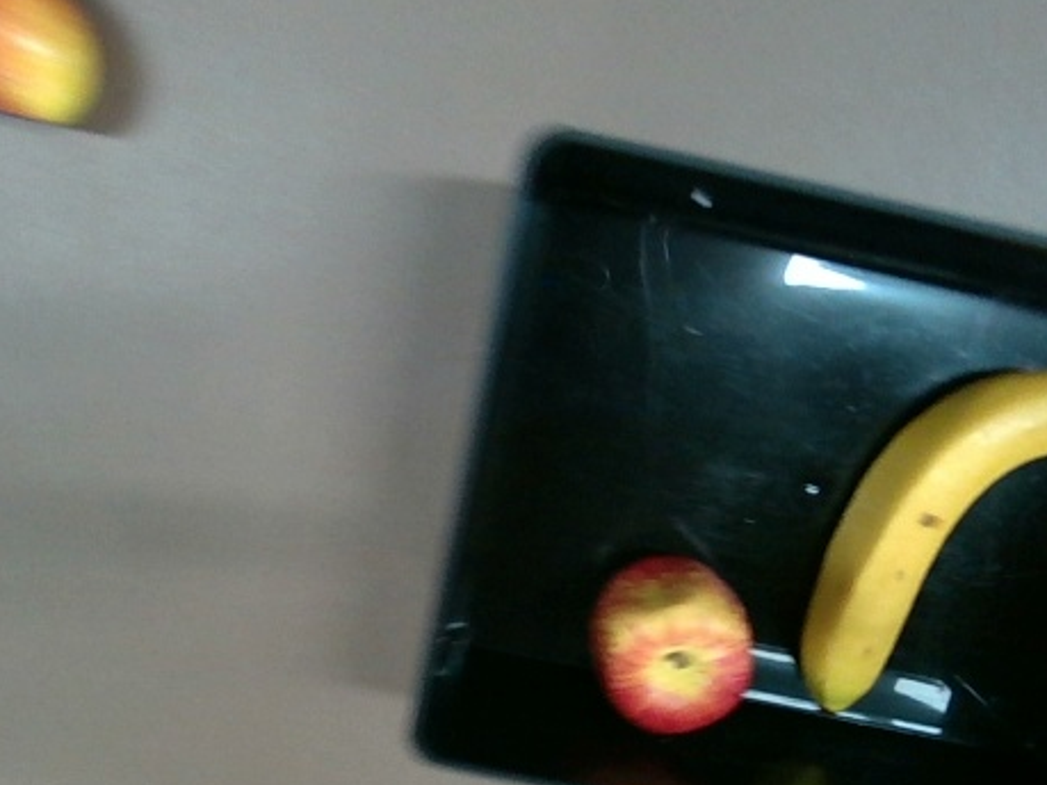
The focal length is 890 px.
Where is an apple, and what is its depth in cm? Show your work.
Position in the image: (671, 637)
Opposite edges: (639, 562), (704, 725)
Apparent size = √((704 - 639)² + (725 - 562)²) = 175 px
Physical size ≈ 7.6 cm
Depth = focal length · physical size / apparent size = 890 · 7.6 / 175 = 38.7 cm
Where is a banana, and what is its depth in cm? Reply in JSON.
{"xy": [1004, 421], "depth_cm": 36.9}
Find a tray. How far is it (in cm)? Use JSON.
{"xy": [721, 334], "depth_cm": 40.0}
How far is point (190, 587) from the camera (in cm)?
44.6
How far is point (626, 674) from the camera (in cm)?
37.8
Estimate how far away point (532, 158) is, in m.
0.292
